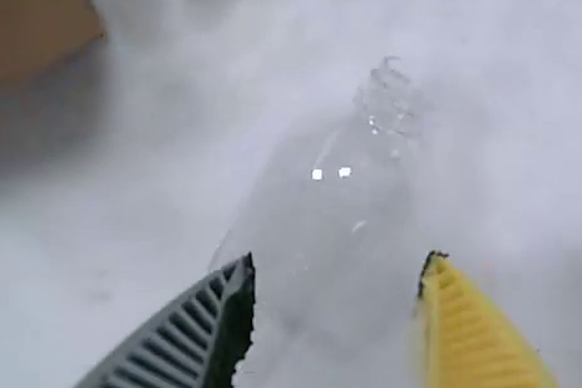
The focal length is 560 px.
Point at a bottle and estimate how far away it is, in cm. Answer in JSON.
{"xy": [328, 226], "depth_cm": 19.8}
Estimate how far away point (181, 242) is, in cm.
22.2
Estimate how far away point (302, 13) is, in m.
0.163
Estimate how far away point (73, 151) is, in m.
0.215
